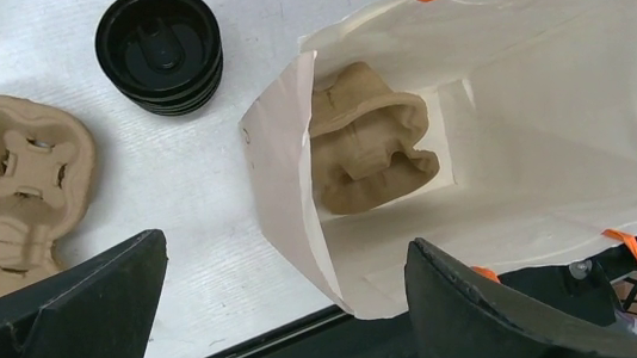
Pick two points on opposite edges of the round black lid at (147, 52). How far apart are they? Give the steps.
Real size: about 8.7 cm
Edge pixels: (99, 59), (220, 42)
Size in pixels = sqrt((220 - 99)^2 + (59 - 42)^2) = 122 px
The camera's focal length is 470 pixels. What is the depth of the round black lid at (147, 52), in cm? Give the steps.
Depth = focal length * real size / size in pixels = 470 * 8.7 / 122 = 33.5 cm
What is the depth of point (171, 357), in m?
0.443
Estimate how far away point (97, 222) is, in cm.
42.0
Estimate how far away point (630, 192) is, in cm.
28.0
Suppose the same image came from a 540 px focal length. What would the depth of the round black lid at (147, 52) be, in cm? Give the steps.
Depth = focal length * real size / size in pixels = 540 * 8.7 / 122 = 38.5 cm
